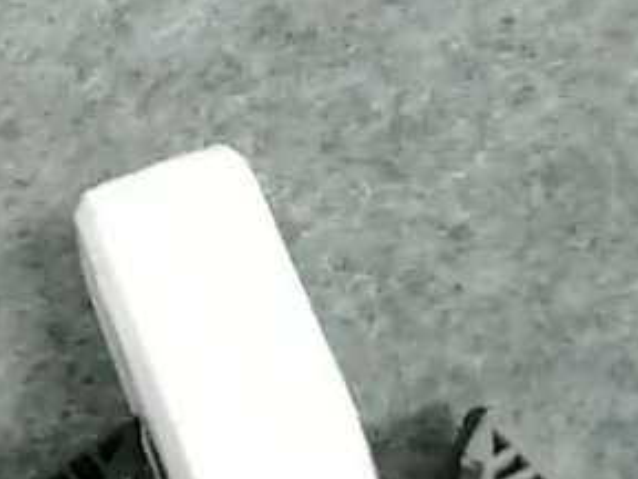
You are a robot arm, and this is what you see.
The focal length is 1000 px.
The white socket at (227, 367) appears at a camera distance of 113 millimeters.
From the white socket at (227, 367) to point (446, 386) it is 31 millimeters.
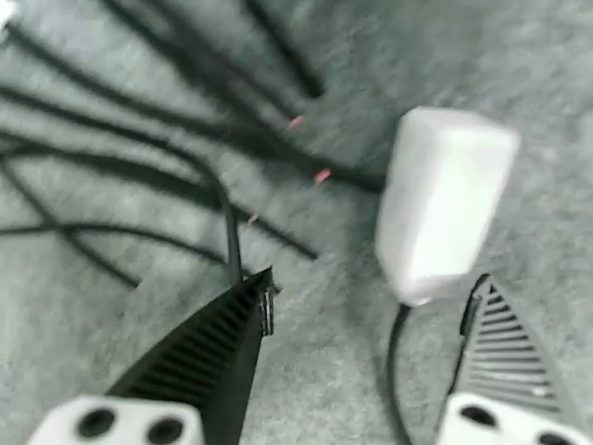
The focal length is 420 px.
The white connector at (445, 198) appears at a camera distance of 104 millimeters.
From point (171, 84) to point (191, 258) it is 60 millimeters.
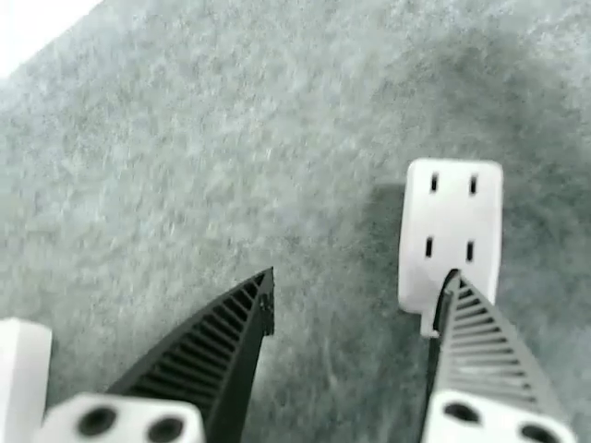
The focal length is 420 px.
Point (404, 91) appears at a camera distance of 168 millimeters.
From the white outlet socket block at (453, 231) to point (482, 161) it is 35 millimeters.
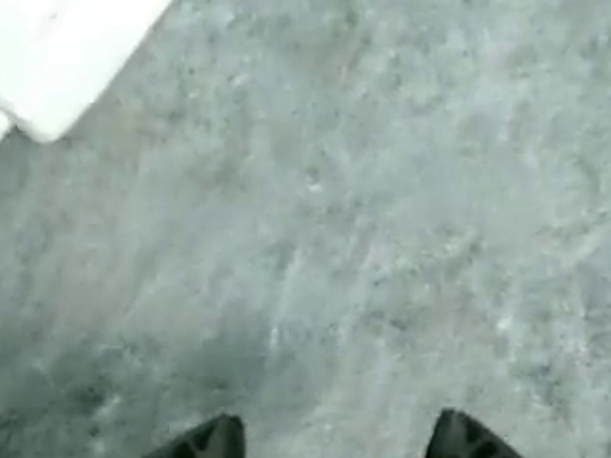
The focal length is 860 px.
The white socket block at (56, 0) appears at a camera distance of 169 millimeters.
From point (326, 337) to the white socket block at (56, 0) it is 84 millimeters.
